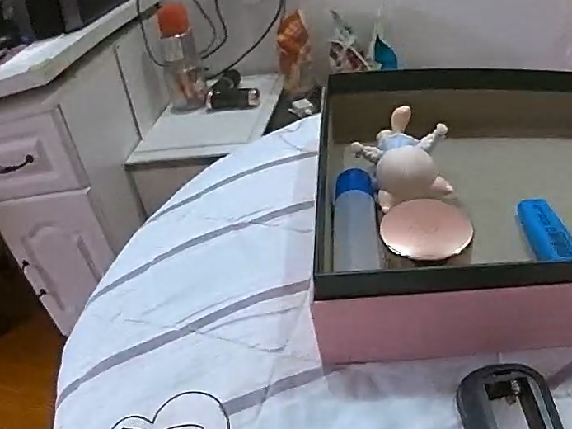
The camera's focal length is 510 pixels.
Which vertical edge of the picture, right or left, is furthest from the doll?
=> left
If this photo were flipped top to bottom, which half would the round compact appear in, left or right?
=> right
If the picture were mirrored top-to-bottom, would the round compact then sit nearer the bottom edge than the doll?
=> no
